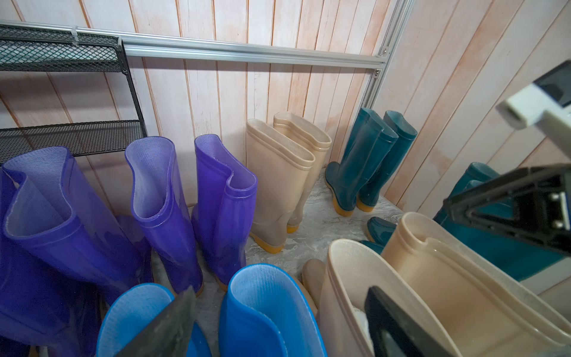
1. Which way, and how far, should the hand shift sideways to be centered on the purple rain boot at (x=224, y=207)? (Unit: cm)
7 cm left, roughly.
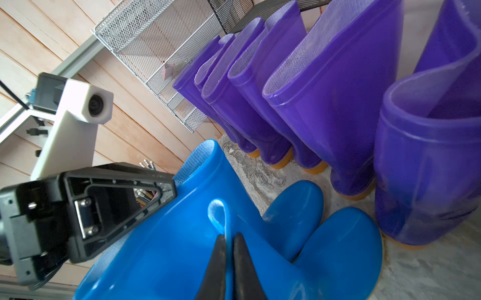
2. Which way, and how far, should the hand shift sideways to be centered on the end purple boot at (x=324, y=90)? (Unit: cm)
9 cm right, roughly.
